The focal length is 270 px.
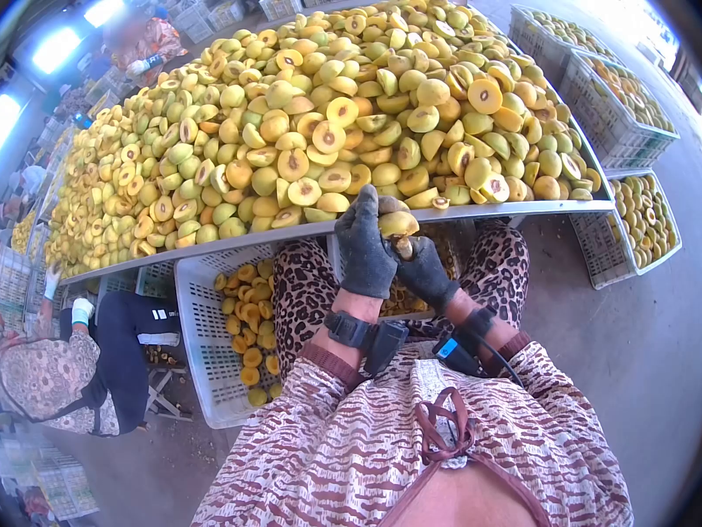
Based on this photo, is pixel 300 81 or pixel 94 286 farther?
pixel 94 286

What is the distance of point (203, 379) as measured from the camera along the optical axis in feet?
2.020

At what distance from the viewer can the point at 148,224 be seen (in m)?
0.545

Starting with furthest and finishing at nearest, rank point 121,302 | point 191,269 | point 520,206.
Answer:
point 191,269, point 121,302, point 520,206

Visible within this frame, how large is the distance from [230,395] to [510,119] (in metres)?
0.997

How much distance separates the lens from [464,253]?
673mm

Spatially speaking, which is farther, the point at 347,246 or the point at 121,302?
the point at 121,302

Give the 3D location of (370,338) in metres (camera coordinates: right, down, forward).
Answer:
(0.025, 0.092, 0.321)

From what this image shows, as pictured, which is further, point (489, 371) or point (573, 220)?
point (573, 220)

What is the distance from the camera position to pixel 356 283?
1.075ft

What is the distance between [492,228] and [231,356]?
0.852 meters

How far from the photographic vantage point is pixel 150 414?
80.3 cm

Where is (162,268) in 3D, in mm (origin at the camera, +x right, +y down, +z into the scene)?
(-736, 14, 866)

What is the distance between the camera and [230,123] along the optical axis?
1.646 feet

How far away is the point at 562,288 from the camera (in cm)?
73.2

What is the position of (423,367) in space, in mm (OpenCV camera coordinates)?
(91, 127, 307)

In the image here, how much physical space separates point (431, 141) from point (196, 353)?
2.543ft

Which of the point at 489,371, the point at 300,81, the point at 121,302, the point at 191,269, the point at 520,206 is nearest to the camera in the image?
the point at 489,371

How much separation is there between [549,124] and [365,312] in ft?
1.862

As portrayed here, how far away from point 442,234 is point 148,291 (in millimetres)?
1085

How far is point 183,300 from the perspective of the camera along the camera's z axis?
67.9 cm

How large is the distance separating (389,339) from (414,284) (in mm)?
94

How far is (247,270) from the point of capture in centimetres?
87.0
